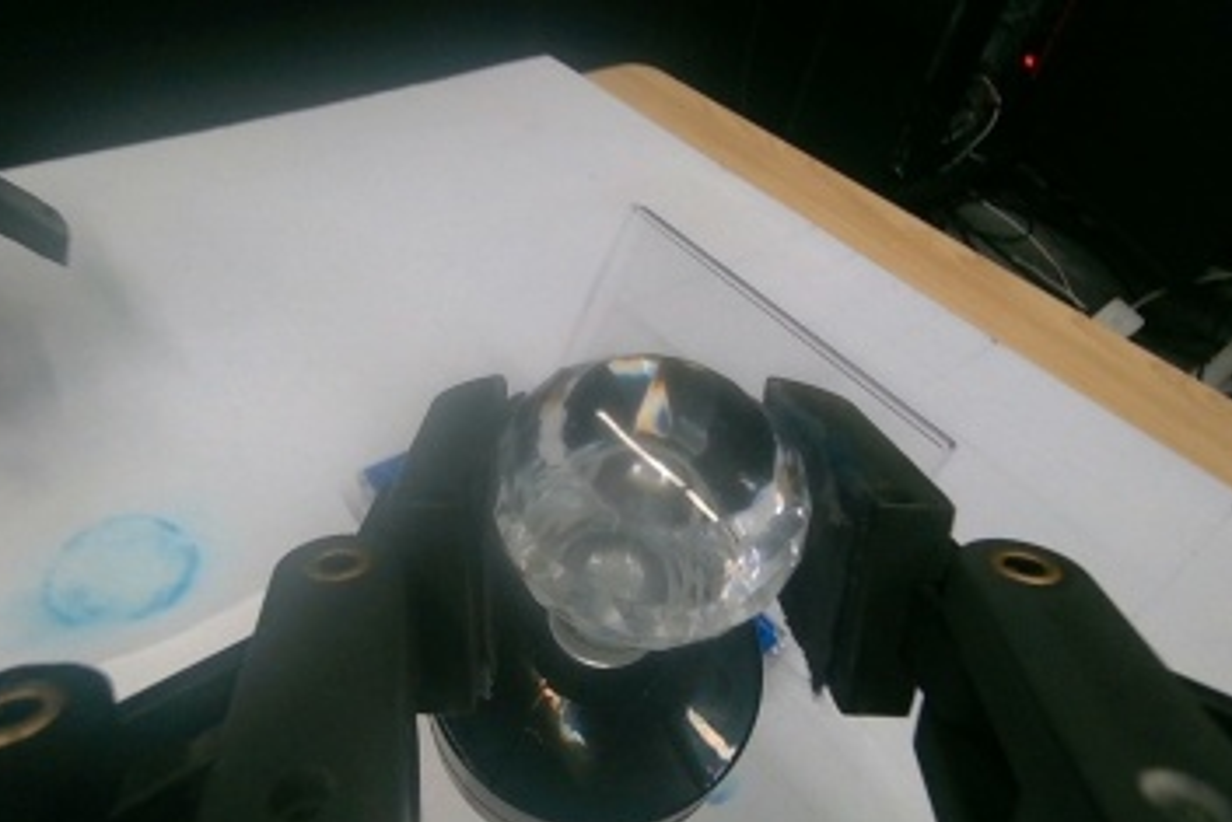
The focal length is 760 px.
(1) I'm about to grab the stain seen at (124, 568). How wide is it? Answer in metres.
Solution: 0.049 metres
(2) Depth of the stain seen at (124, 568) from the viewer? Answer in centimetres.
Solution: 26.0 centimetres
